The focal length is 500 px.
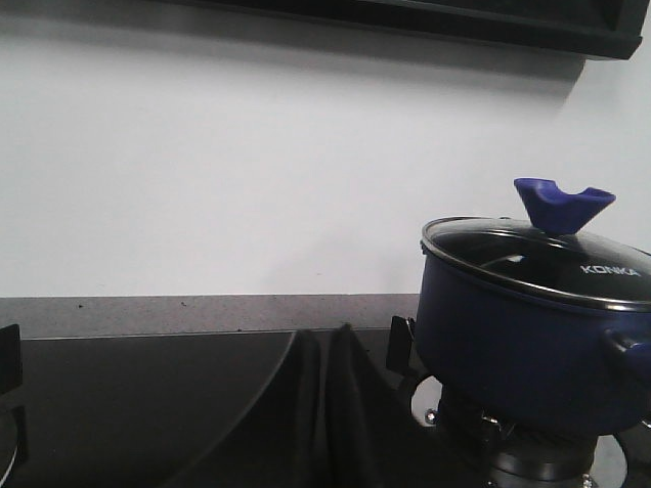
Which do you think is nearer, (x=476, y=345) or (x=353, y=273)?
(x=476, y=345)

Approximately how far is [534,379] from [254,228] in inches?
13.70

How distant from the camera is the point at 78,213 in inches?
20.07

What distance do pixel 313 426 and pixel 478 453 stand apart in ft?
1.020

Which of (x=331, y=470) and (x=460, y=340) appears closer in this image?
(x=331, y=470)

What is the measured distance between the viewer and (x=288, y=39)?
0.508 meters

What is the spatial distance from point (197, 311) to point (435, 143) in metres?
0.327

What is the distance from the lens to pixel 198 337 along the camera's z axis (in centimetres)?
48.5

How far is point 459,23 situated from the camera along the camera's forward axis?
0.479 meters

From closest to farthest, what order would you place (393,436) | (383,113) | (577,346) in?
(393,436) → (577,346) → (383,113)

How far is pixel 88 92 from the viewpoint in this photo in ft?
1.560

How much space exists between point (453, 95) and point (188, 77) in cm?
29.3

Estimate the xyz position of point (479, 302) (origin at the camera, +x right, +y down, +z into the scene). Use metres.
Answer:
(0.091, 0.034, 0.299)

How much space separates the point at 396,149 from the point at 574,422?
358mm

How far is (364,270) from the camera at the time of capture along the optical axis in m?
0.613

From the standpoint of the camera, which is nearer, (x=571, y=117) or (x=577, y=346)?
(x=577, y=346)

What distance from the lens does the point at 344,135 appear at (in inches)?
21.78

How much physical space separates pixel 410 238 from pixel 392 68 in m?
0.201

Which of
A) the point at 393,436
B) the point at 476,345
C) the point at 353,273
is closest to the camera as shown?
the point at 393,436

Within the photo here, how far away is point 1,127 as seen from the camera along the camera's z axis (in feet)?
1.535

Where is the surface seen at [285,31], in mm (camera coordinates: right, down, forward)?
(-41, -215, 504)

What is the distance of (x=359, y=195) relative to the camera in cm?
58.0

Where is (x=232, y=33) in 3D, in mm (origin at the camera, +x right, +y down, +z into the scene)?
(-91, -208, 492)
